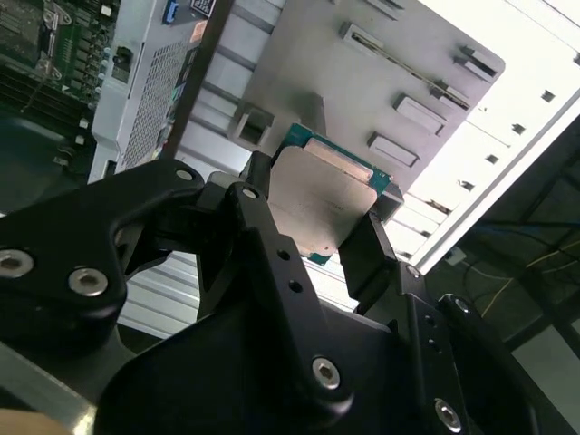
depth of the spot at <558, 104>
Answer in centimeters. Leave out the unit. 37.4
Distance from camera: which is greater, the cpu at <323, 202> or the spot at <357, 75>? spot at <357, 75>
How far is the spot at <258, 203> from me, looking through this camera in centimeters? Leave out the unit. 10.5
Which is at a greater distance from the camera, the spot at <49, 170> or the spot at <199, 330>? spot at <49, 170>
Any idea how far the spot at <541, 204> is from the cpu at <323, 202> in centimeters? Leave out the unit. 148.8
What distance separates the spot at <231, 72> from the camera in centimeters? Leave out the unit. 37.0
